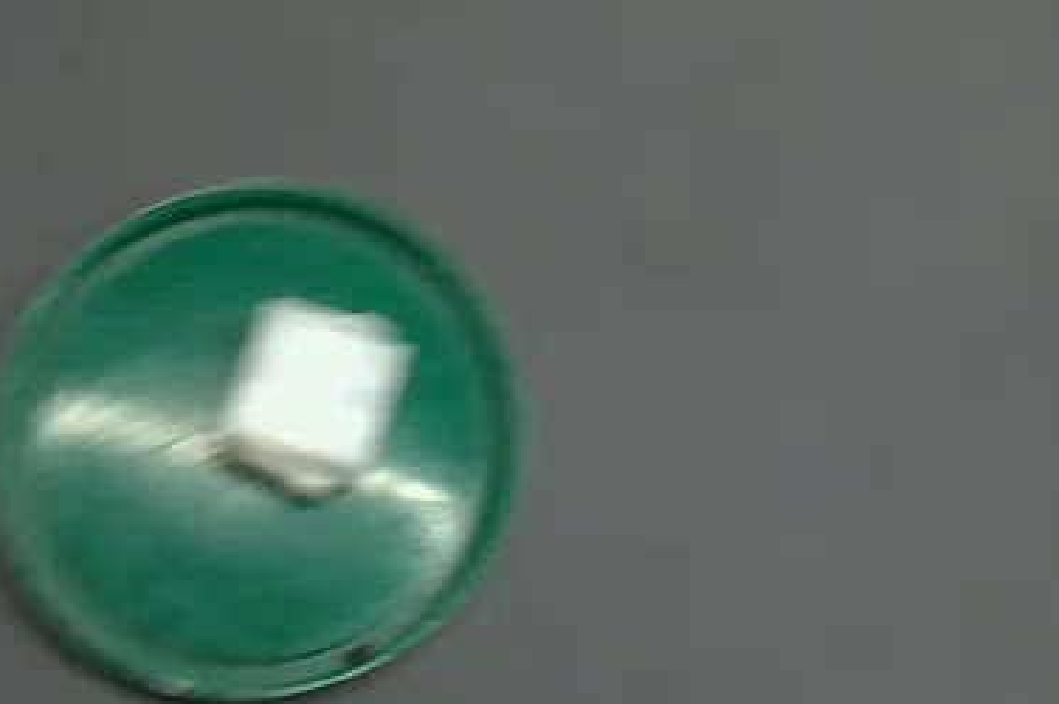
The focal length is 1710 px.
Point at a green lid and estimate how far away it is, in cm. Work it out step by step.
Pixel: (133, 589)
Endpoints: (196, 195), (296, 695)
Span in the image = √((296 - 196)² + (695 - 195)²) = 510 px
True span ≈ 8.8 cm
Depth = focal length × true span / span in the image = 1710 × 8.8 / 510 = 29.5 cm
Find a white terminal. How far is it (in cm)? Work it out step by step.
Pixel: (316, 392)
Endpoints: (283, 488), (342, 312)
Span in the image = √((342 - 283)² + (488 - 312)²) = 186 px
True span ≈ 3.3 cm
Depth = focal length × true span / span in the image = 1710 × 3.3 / 186 = 30.3 cm
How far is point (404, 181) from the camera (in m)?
0.320
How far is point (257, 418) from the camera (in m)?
0.288
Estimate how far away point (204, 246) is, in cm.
30.1
